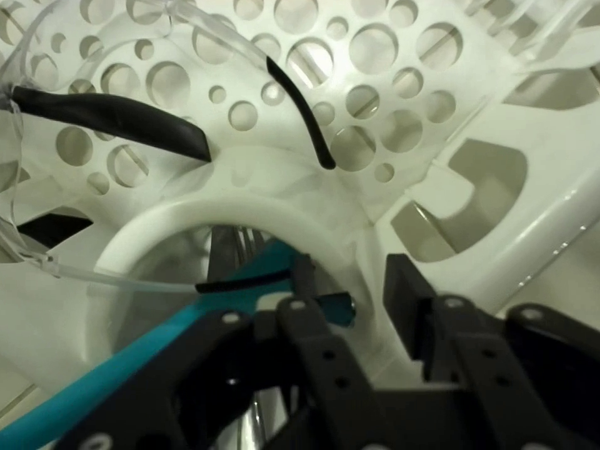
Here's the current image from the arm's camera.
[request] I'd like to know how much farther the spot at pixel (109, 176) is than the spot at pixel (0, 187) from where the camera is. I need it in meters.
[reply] Approx. 0.050 meters
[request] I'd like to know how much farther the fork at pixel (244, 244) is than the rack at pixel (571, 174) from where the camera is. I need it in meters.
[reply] Approx. 0.095 meters
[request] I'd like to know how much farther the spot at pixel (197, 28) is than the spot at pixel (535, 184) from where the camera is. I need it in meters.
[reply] Approx. 0.069 meters
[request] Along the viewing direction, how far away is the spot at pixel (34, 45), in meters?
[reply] Approx. 0.247 meters
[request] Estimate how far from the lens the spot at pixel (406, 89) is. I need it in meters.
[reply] Approx. 0.249 meters
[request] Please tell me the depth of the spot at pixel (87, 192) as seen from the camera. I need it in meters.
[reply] Approx. 0.271 meters
